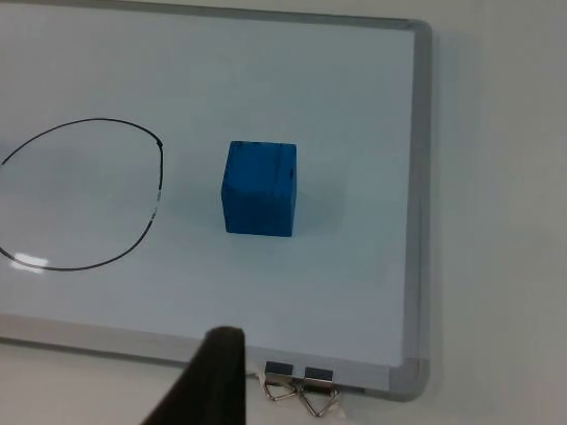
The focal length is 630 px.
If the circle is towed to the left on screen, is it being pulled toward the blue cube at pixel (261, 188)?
no
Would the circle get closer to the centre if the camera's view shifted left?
yes
